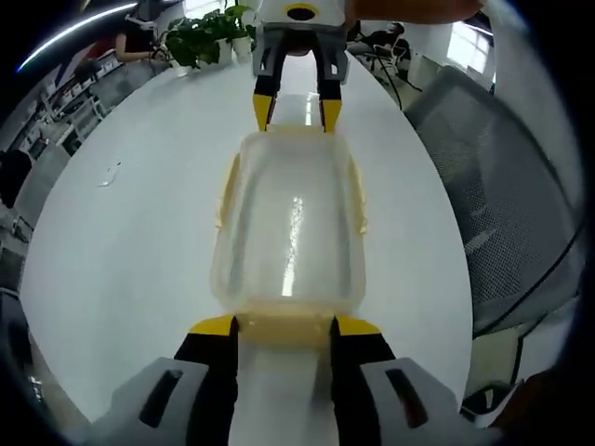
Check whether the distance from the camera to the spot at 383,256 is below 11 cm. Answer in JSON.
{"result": false}
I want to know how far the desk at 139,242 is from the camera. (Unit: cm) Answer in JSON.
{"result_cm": 19.5}
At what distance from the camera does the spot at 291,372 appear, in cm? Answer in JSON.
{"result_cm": 13.3}
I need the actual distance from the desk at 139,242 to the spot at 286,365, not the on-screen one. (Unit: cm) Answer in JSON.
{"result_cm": 22.2}
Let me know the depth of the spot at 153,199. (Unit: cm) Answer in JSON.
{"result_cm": 22.7}
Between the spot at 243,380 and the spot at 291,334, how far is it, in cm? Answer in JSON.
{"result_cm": 8.3}
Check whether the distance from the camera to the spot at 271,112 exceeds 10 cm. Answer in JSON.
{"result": true}
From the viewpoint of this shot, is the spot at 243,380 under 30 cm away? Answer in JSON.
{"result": true}
